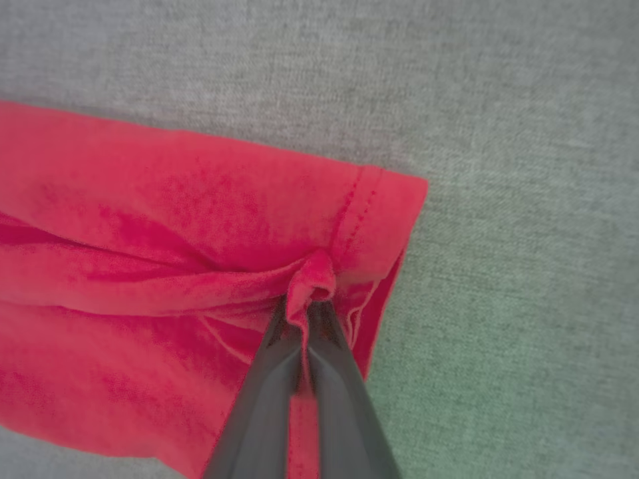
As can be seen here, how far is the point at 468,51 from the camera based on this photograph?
0.318 ft

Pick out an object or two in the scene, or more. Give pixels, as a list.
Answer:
- red hem [370,213]

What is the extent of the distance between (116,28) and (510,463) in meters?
0.192

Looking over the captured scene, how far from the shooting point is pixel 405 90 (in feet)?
0.325

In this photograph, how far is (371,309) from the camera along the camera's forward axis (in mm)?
98

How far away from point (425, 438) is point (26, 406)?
15.3cm

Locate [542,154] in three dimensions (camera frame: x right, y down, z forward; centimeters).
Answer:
(6.1, -2.3, 9.4)

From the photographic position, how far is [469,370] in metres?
0.098

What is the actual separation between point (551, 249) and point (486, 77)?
0.051 metres

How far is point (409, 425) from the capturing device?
102 mm

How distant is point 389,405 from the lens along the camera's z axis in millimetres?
102

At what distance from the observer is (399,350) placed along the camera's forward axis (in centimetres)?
10.1

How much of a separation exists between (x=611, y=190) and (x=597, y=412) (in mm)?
64

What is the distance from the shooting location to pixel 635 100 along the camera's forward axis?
0.091 metres

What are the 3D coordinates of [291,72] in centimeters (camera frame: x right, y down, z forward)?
(-0.9, -5.1, 10.4)
